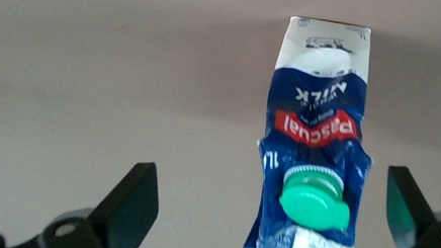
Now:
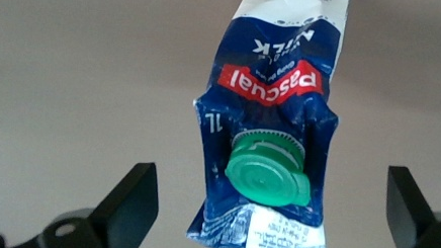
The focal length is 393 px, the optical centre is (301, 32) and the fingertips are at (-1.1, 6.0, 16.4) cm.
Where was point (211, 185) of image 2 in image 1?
[267, 211]
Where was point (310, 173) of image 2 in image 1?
[348, 203]
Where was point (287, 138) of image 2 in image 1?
[330, 174]
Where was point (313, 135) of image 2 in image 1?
[350, 171]
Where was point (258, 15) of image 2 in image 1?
[297, 66]
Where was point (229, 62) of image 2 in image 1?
[279, 108]
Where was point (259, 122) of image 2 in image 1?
[308, 161]
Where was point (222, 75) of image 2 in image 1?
[277, 120]
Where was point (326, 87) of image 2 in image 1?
[359, 132]
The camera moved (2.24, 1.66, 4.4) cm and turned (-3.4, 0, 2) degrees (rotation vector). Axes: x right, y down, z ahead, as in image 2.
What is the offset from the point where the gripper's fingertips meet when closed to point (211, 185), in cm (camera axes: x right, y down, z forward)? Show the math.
Match in image 1: (267, 211)
Lens distortion: small
Without the rotation = (267, 211) rotated by (3.4, 0, -2) degrees = (274, 185)
Shift in x = 274 - 211 = 63 px
Pixels from centre = 274 - 301 = -27 px
Depth = (focal length * move right - pixels from centre * move ahead) / shift = (393 * 2.24 - (-27) * 4.4) / 63 = (880.32 - (-118.8)) / 63 = 999.12 / 63 = 15.9 cm
Right of the camera = (x - centre x) * depth / focal length = (211 - 301) * 15.9 / 393 = -3.6 cm
Down from the camera = (y - centre y) * depth / focal length = (185 - 32) * 15.9 / 393 = 6.2 cm
From the fingertips = (right, down, depth) - fingertips = (-3.6, 6.2, 15.9) - (-1.1, 6.0, 16.4) = (-2.5, 0.2, -0.5) cm
Is that point where the fingertips would close? maybe
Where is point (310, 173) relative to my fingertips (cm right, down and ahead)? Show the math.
Match in image 1: (348, 203)
Lens distortion: small
Without the rotation = (348, 203) rotated by (3.4, 0, -2) degrees = (352, 174)
Shift in x = 352 - 310 = 42 px
Pixels from centre = 352 - 301 = 51 px
Depth = (focal length * move right - pixels from centre * move ahead) / shift = (393 * 2.24 - 51 * 4.4) / 42 = (880.32 - 224.4) / 42 = 655.92 / 42 = 15.6 cm
Right of the camera = (x - centre x) * depth / focal length = (310 - 301) * 15.6 / 393 = 0.4 cm
Down from the camera = (y - centre y) * depth / focal length = (173 - 32) * 15.6 / 393 = 5.6 cm
From the fingertips = (right, down, depth) - fingertips = (0.4, 5.6, 15.6) - (-1.1, 6.0, 16.4) = (1.5, -0.4, -0.8) cm
Is that point where the fingertips would close? yes
